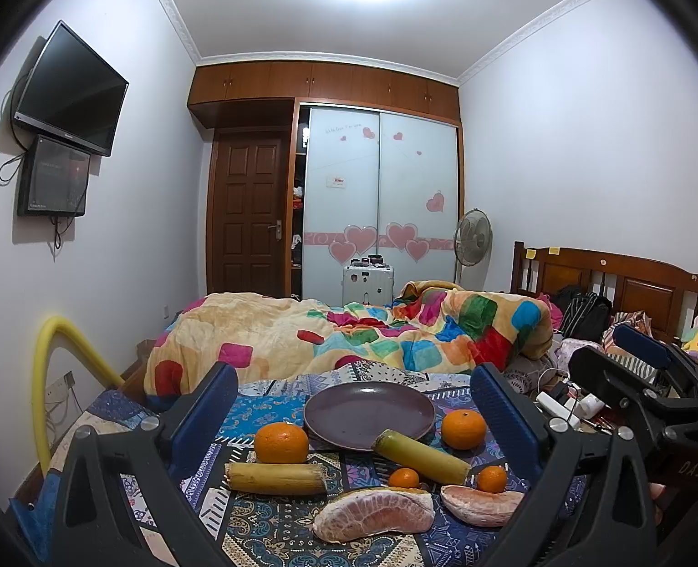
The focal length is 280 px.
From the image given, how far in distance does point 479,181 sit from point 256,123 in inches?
88.73

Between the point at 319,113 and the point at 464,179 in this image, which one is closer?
the point at 319,113

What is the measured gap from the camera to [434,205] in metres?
2.34

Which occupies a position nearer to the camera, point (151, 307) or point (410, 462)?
point (410, 462)

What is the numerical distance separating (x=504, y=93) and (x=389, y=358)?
217.8 cm

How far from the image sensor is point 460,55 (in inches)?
66.90

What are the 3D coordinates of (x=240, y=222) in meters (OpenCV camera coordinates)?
(-1.107, -0.620, 2.666)

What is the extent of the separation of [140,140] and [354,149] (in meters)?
1.69

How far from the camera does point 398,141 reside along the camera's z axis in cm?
220.8

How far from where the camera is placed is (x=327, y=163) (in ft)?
7.14

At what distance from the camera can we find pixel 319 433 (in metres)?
0.33

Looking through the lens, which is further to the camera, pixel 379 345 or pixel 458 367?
pixel 379 345

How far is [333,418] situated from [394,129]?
242.0 cm

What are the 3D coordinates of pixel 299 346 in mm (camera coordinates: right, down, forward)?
(-134, 169, 739)

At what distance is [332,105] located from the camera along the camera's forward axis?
80.80 inches

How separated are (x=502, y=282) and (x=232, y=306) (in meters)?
1.82

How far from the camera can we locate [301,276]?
227.6 centimetres

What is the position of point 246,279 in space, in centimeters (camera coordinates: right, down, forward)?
(-105.6, -4.5, 274.4)

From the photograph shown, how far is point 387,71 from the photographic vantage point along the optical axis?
204.8 cm

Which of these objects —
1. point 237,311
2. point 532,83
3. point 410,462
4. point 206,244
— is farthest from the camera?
point 206,244

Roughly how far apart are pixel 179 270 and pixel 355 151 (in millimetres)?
1856

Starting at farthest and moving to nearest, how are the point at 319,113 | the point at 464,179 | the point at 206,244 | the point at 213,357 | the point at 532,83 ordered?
the point at 206,244, the point at 464,179, the point at 319,113, the point at 532,83, the point at 213,357

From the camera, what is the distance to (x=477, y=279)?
217.1cm
